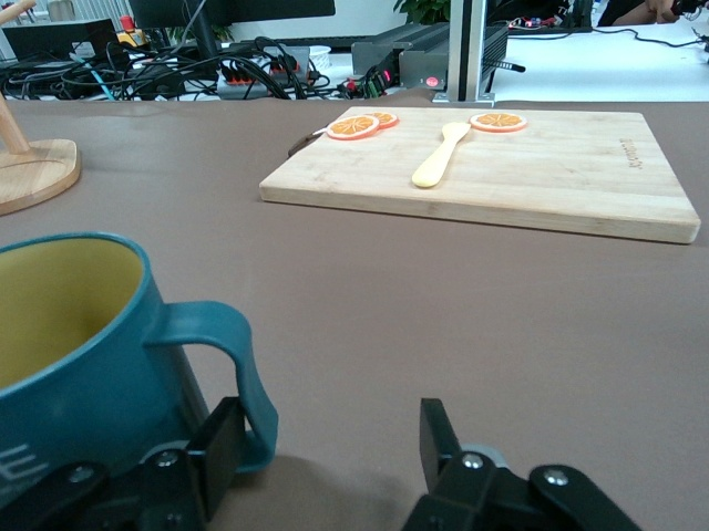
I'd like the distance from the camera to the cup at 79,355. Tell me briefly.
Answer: The range from the camera to the cup at 79,355 is 10.6 centimeters.
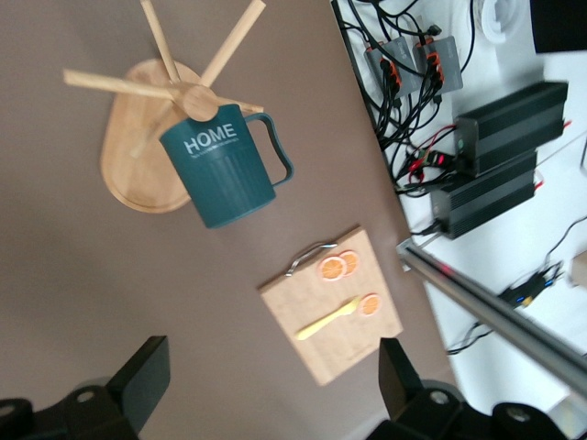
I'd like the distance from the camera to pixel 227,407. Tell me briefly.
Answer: The range from the camera to pixel 227,407 is 76.4 centimeters.
